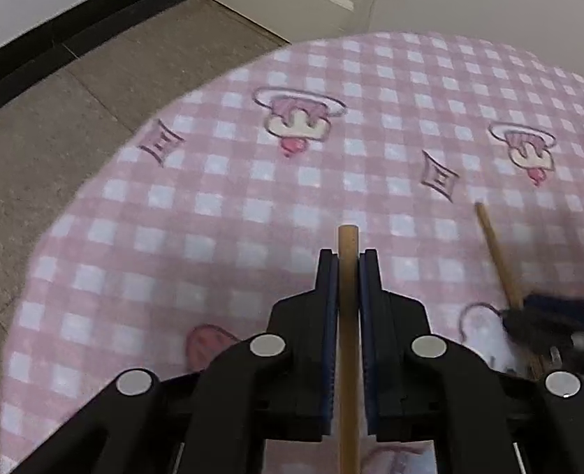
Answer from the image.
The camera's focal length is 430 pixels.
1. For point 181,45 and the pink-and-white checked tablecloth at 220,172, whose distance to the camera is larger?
point 181,45
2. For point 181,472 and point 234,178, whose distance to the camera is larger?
point 234,178
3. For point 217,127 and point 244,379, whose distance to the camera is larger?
point 217,127
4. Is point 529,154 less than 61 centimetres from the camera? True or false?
true
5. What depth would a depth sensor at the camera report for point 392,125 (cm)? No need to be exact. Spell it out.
twenty-five centimetres
